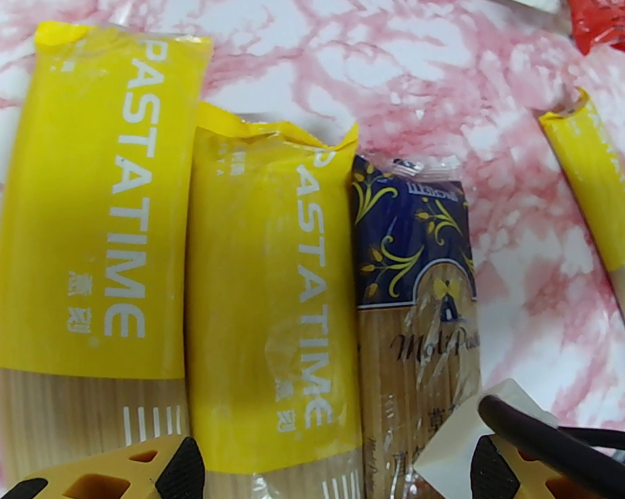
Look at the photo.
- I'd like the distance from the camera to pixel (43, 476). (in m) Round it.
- Roughly 0.07 m from the viewpoint.
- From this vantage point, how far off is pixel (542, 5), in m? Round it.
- It's roughly 0.29 m from the lens.
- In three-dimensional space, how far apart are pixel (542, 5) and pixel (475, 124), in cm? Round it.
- Just about 12 cm.
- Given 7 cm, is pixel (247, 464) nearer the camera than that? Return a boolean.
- False
